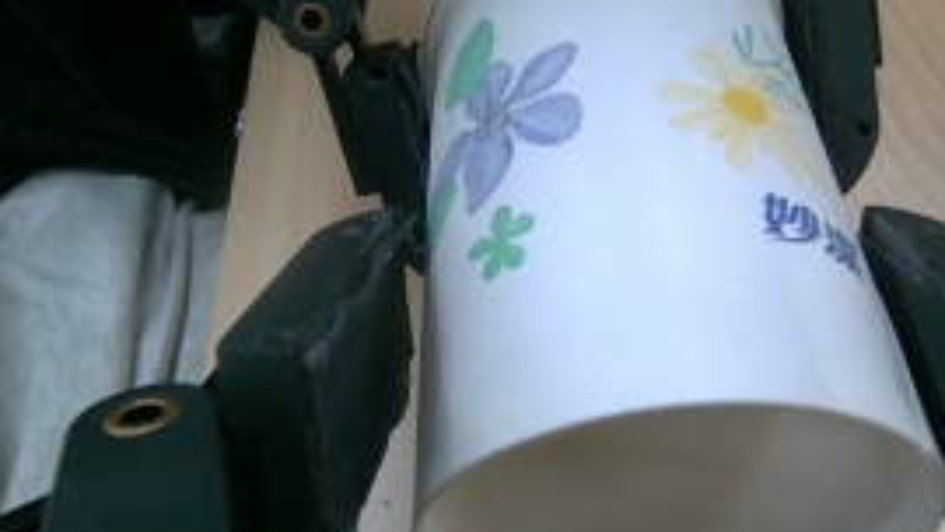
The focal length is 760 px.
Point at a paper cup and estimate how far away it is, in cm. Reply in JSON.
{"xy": [680, 474], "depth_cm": 6.5}
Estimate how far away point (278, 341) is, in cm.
6.5
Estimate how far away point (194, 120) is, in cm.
35.2
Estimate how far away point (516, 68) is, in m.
0.084
